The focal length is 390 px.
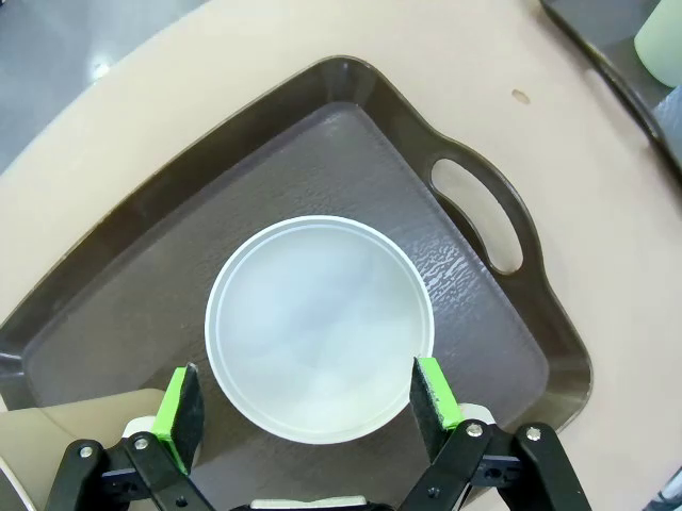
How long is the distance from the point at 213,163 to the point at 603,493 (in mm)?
389

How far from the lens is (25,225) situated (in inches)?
10.50

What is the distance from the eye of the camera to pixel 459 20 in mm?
265

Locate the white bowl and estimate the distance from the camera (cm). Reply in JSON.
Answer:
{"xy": [319, 319], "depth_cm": 22.1}

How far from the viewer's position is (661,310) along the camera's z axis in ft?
0.746

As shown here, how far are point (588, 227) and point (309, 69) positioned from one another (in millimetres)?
227

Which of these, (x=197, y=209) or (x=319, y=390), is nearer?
(x=319, y=390)

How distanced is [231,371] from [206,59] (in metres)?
0.242

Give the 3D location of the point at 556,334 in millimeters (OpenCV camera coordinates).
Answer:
(144, 46, 218)

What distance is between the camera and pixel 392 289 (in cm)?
20.0

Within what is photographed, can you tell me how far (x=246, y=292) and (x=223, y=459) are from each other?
0.408ft

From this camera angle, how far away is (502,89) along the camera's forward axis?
255 mm

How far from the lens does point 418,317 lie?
186mm

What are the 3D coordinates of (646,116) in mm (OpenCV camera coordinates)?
(253, -119, 221)

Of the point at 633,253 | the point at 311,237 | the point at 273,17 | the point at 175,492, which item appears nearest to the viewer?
the point at 175,492

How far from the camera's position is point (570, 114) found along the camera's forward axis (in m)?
0.250

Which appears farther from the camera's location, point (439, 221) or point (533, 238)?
point (439, 221)

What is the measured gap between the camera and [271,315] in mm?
213
